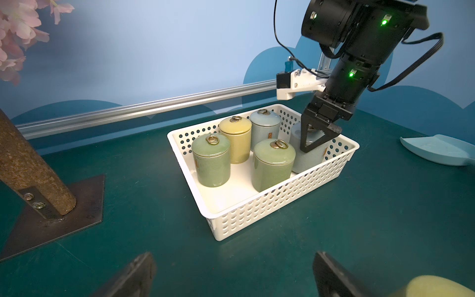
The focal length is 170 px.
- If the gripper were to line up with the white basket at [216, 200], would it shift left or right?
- Left
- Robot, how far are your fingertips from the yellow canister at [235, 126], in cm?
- 29.4 cm
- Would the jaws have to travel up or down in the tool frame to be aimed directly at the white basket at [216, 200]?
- Down
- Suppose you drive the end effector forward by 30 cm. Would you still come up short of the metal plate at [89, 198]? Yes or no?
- No
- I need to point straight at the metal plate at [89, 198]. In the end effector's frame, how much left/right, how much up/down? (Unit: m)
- Left by 0.289 m / down by 0.126 m
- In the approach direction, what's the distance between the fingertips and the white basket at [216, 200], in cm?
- 19.3 cm
